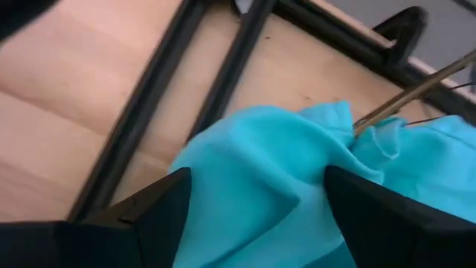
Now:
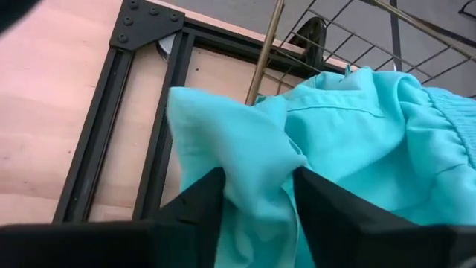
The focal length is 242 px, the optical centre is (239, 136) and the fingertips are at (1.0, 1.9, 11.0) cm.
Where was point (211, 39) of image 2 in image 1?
[292, 7]
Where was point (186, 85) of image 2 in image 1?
[253, 52]
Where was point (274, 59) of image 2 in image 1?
[352, 45]
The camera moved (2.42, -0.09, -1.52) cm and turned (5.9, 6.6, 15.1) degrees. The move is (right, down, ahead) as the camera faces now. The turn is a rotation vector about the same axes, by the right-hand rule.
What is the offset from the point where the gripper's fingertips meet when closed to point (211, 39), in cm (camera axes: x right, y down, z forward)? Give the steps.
In image 1: (292, 7)
Lens distortion: small
Corrected for the turn = (292, 7) rotated by (-5.9, -6.6, -15.1) degrees = (232, 33)
Disparity in x = 232 - 211 = 21 px
Pixels from centre = 232 - 239 = -7 px
Depth = (focal length × move right - pixels from centre × move ahead) / disparity = (242 × 2.42 - (-7) × (-1.52)) / 21 = (585.64 - 10.64) / 21 = 575 / 21 = 27.4 cm
Right of the camera = (x - centre x) × depth / focal length = (211 - 239) × 27.4 / 242 = -3.2 cm
Down from the camera = (y - centre y) × depth / focal length = (39 - 136) × 27.4 / 242 = -11.0 cm
From the fingertips = (right, down, depth) - fingertips = (-3.2, -11.0, 27.4) - (1.0, 1.9, 11.0) = (-4.2, -12.9, 16.4) cm
Between the fingers? no
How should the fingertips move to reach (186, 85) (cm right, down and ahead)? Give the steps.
In image 1: (253, 52)
Lens distortion: small
Corrected for the turn = (253, 52) rotated by (-5.9, -6.6, -15.1) degrees = (207, 81)
Disparity in x = 207 - 186 = 21 px
Pixels from centre = 207 - 239 = -32 px
Depth = (focal length × move right - pixels from centre × move ahead) / disparity = (242 × 2.42 - (-32) × (-1.52)) / 21 = (585.64 - 48.64) / 21 = 537 / 21 = 25.6 cm
Right of the camera = (x - centre x) × depth / focal length = (186 - 239) × 25.6 / 242 = -5.6 cm
Down from the camera = (y - centre y) × depth / focal length = (85 - 136) × 25.6 / 242 = -5.4 cm
From the fingertips = (right, down, depth) - fingertips = (-5.6, -5.4, 25.6) - (1.0, 1.9, 11.0) = (-6.6, -7.3, 14.6) cm
Between the fingers? no
